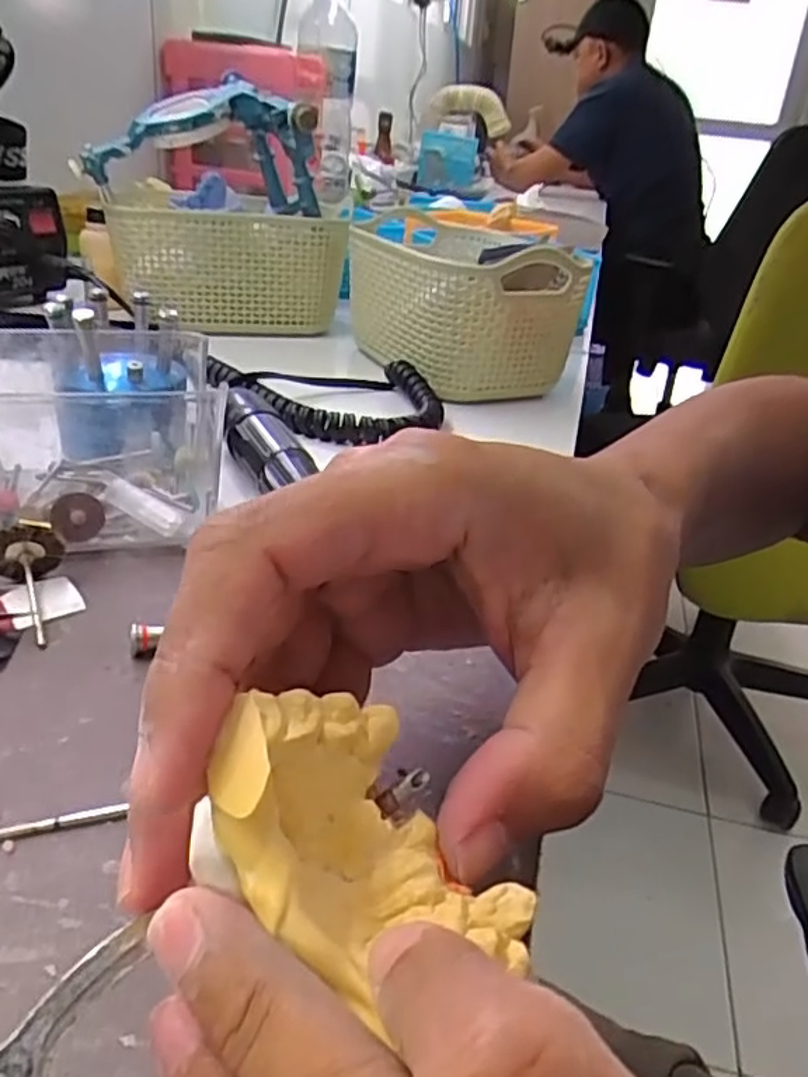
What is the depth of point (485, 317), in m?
0.456
